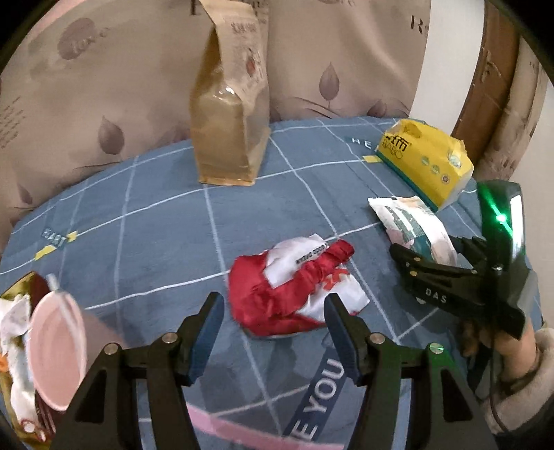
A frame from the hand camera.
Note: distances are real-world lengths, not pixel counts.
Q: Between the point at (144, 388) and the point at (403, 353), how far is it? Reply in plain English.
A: A string stretched from the point at (403, 353) to the point at (144, 388) would measure 19.8 centimetres.
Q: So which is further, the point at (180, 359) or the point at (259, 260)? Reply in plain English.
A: Measured from the camera, the farther of the point at (180, 359) and the point at (259, 260) is the point at (259, 260).
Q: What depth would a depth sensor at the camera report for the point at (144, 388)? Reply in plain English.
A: Measured from the camera, the point at (144, 388) is 12.7 centimetres away.
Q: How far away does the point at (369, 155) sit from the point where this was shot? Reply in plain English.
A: The point at (369, 155) lies at roughly 32.9 centimetres from the camera.
